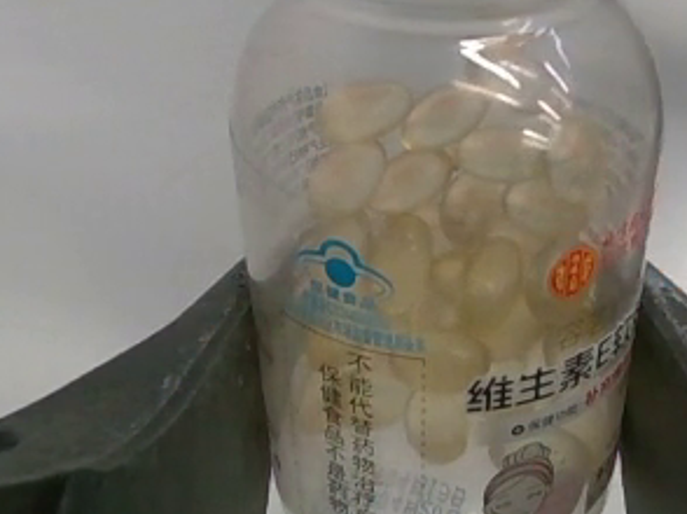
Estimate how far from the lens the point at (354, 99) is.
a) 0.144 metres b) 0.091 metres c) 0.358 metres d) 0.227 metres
b)

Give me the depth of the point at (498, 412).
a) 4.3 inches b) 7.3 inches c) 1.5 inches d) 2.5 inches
a)

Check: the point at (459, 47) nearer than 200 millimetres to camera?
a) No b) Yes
b)

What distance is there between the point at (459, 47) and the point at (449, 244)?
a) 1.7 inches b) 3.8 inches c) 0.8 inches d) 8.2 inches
c)

